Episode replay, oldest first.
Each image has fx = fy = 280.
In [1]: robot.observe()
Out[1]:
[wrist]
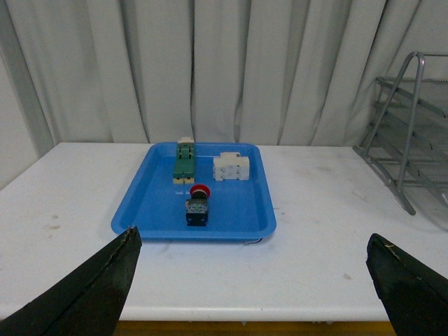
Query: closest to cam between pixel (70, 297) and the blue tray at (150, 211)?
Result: Pixel (70, 297).
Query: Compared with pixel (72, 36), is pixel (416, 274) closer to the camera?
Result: Yep.
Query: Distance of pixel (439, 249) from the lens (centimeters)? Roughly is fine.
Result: 45 centimeters.
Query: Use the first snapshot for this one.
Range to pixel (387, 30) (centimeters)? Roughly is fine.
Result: 58 centimeters.
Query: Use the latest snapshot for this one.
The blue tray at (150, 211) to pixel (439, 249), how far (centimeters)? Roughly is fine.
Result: 49 centimeters.
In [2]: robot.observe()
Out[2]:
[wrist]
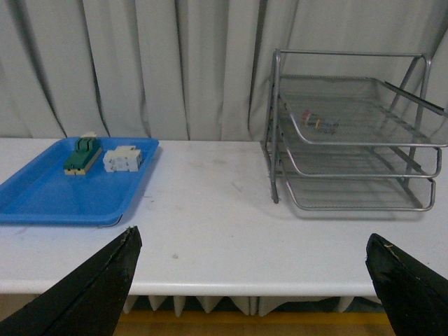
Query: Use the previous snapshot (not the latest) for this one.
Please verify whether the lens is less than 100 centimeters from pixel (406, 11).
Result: Yep.
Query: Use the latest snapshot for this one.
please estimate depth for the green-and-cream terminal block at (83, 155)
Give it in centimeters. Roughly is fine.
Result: 63 centimeters.
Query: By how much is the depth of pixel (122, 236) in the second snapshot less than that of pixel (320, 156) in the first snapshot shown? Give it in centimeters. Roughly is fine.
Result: 63 centimeters.
